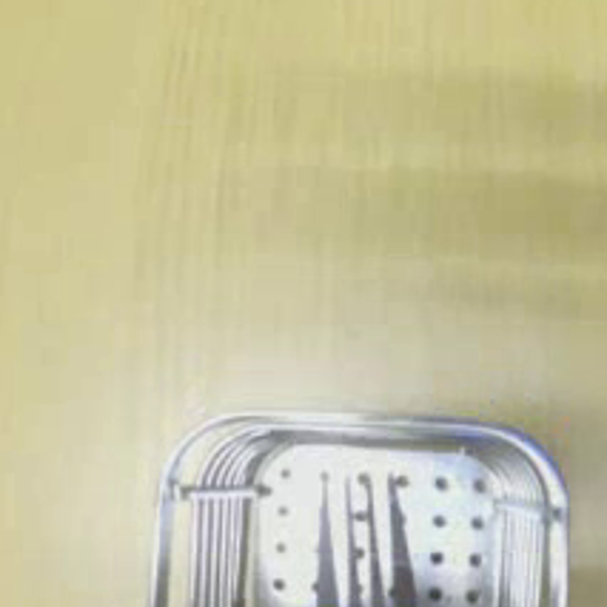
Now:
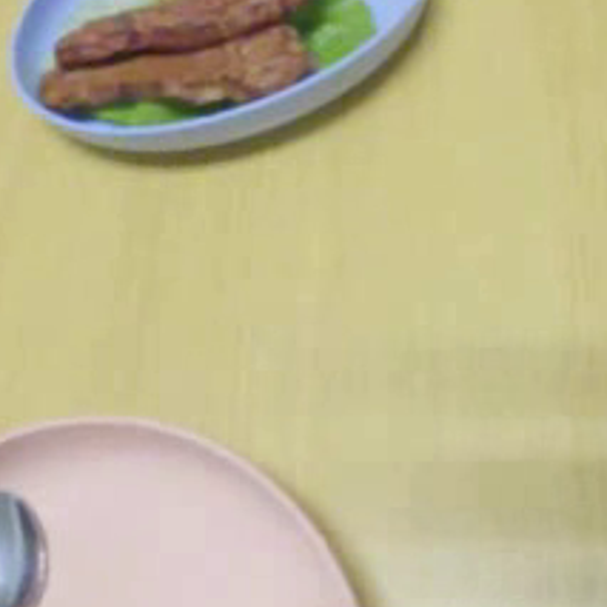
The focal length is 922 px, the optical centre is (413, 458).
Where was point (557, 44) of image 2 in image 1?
out of view
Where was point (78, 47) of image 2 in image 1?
out of view
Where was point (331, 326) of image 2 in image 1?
out of view
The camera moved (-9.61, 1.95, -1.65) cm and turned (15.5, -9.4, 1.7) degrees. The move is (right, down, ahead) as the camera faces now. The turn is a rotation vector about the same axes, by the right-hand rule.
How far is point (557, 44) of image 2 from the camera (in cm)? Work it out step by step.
Match in image 1: out of view, so can't triangulate
Depth ≈ 37.1 cm
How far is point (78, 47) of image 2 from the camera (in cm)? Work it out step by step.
Match in image 1: out of view, so can't triangulate
Depth ≈ 35.7 cm
